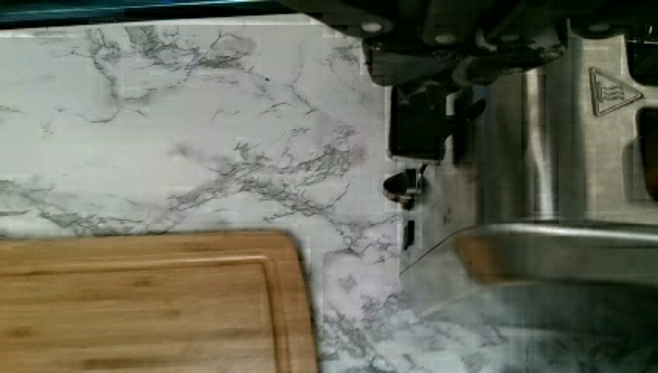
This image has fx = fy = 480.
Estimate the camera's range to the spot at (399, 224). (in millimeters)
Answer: 365
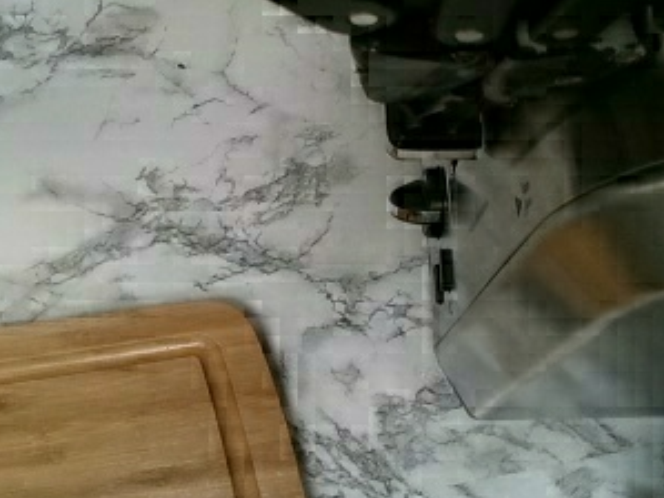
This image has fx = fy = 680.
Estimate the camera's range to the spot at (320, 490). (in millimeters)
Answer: 278
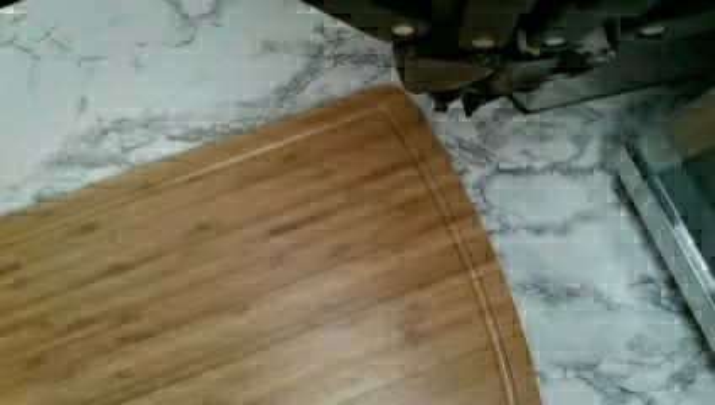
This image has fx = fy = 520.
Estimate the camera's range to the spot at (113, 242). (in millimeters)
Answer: 386
